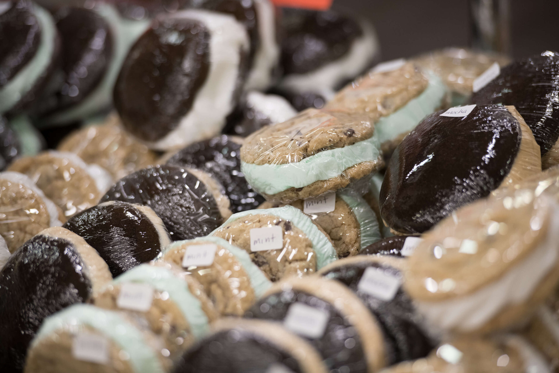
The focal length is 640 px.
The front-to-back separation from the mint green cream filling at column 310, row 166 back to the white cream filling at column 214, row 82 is 13.1 centimetres.
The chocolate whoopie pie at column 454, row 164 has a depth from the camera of 35.0 centimetres.
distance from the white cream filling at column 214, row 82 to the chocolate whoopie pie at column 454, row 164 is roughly 22.7 centimetres
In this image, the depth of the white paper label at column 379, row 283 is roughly 31.1 centimetres.
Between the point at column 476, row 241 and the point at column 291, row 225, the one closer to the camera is the point at column 476, row 241.
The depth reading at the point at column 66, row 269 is 35.7 centimetres.
